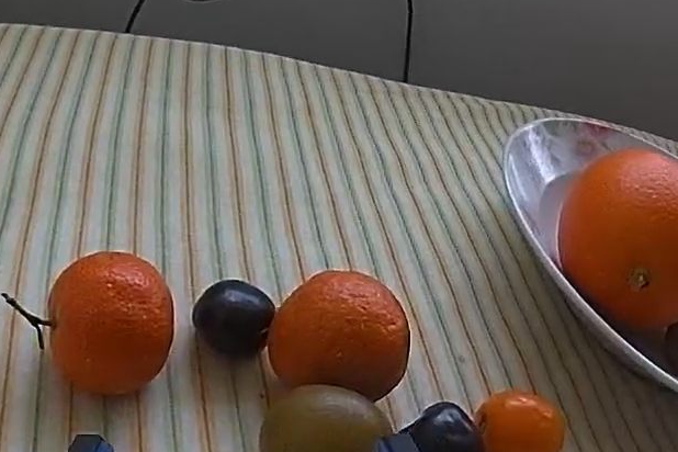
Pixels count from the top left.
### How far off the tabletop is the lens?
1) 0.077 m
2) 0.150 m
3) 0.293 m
2

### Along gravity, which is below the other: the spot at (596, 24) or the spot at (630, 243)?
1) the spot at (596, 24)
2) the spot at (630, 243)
1

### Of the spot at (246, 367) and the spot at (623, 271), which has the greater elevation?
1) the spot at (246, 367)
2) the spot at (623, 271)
2

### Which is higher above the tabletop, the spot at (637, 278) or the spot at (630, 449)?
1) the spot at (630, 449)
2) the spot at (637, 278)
2

